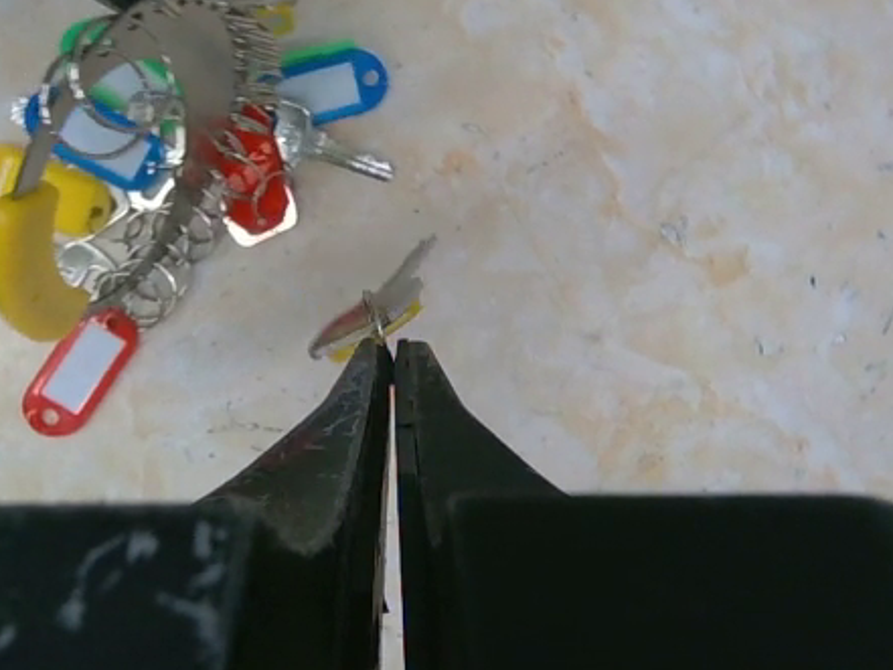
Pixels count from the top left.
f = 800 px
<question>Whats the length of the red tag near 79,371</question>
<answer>roughly 0.048 m</answer>
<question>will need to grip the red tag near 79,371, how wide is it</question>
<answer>roughly 0.022 m</answer>
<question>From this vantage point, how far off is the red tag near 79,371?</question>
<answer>roughly 0.269 m</answer>
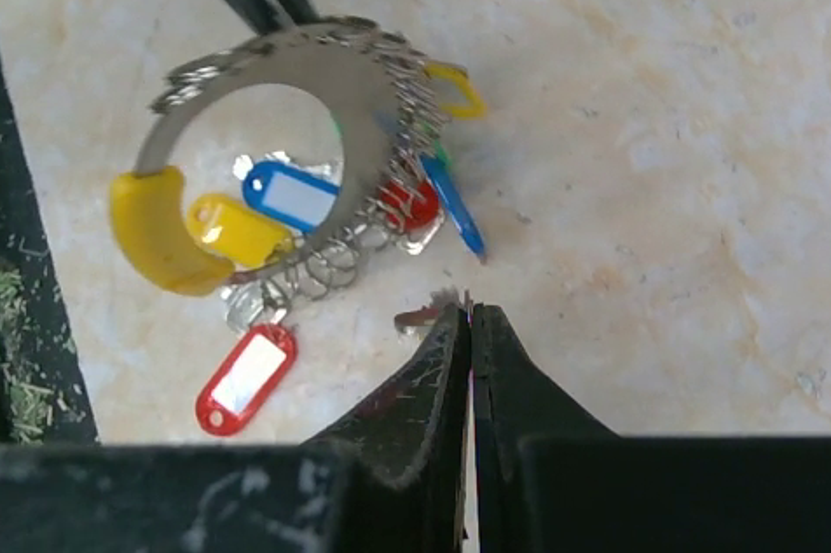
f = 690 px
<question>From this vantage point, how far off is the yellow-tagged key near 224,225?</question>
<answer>roughly 0.280 m</answer>
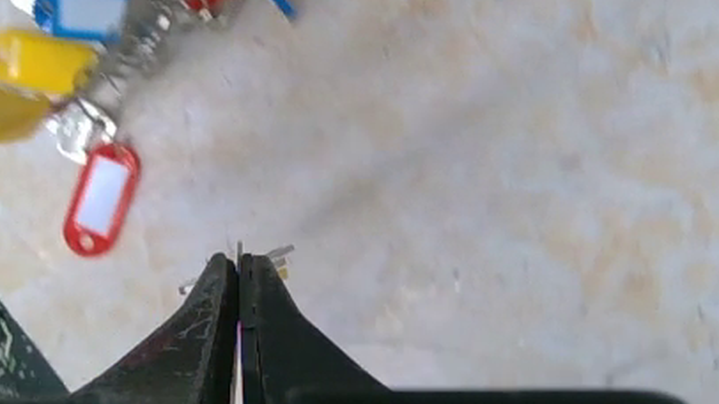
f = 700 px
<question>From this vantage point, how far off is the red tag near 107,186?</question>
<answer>roughly 0.278 m</answer>
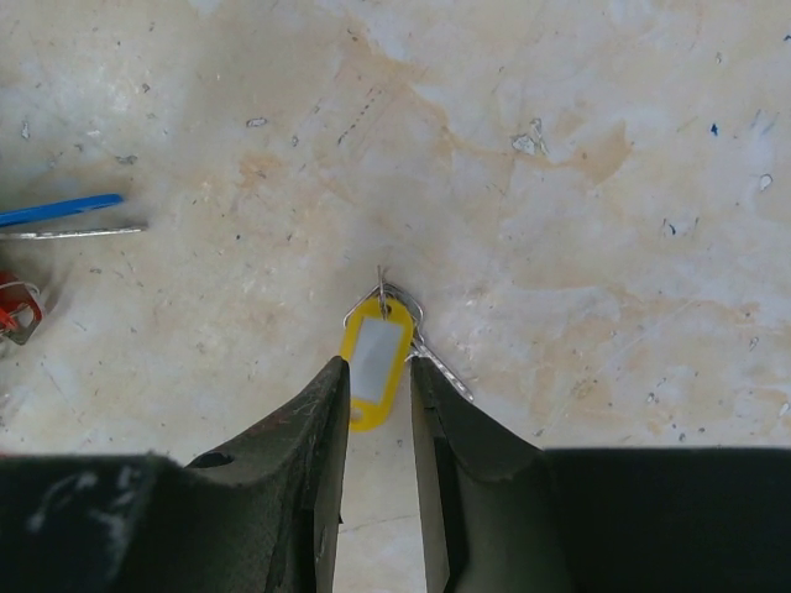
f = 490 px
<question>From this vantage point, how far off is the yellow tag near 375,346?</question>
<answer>roughly 0.165 m</answer>
